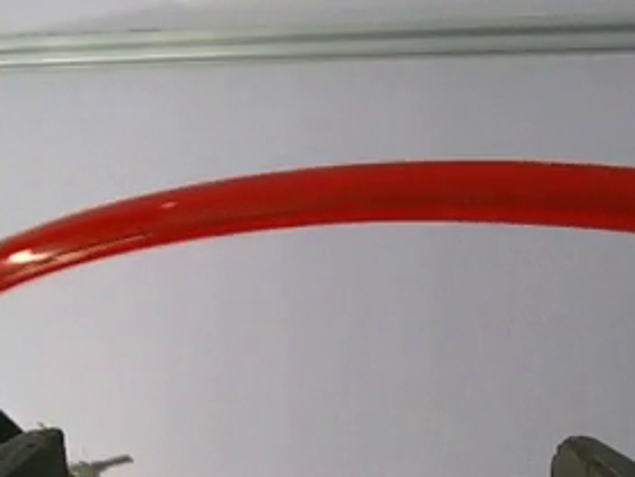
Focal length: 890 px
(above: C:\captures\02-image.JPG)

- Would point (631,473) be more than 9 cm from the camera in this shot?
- Yes.
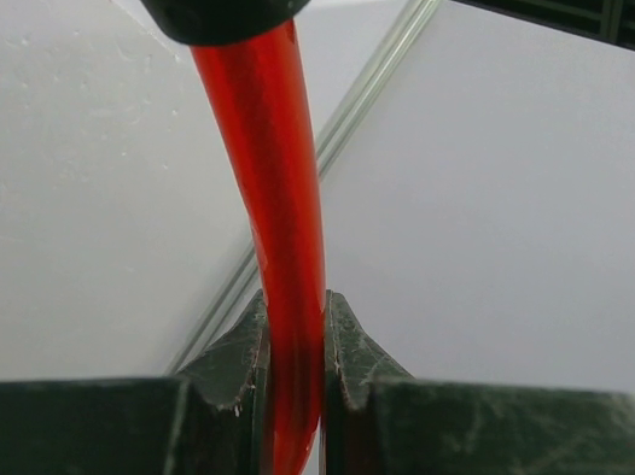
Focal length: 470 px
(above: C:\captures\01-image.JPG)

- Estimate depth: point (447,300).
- 63.2 cm.
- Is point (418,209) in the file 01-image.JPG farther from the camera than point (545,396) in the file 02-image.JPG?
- No.
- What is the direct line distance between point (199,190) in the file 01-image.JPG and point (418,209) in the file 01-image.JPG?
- 30.6 cm.
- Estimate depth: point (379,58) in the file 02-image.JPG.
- 93.3 cm.
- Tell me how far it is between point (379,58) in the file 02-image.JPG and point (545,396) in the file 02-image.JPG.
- 37.8 cm.
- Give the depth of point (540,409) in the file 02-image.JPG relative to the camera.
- 85.4 cm.
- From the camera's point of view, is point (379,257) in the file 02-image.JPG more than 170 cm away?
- No.
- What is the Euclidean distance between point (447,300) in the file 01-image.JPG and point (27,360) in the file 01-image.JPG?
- 52.9 cm.
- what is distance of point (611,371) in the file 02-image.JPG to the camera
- 84.8 cm.
